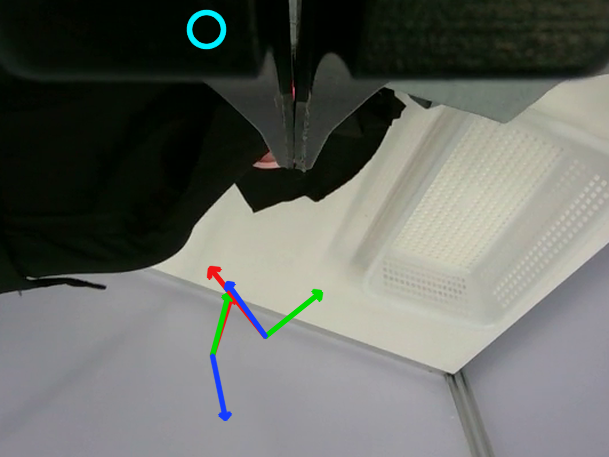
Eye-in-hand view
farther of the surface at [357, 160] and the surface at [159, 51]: surface at [357, 160]
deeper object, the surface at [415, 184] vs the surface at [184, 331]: surface at [184, 331]
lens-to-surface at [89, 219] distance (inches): 9.4
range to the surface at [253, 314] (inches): 33.9
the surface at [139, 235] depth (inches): 9.6
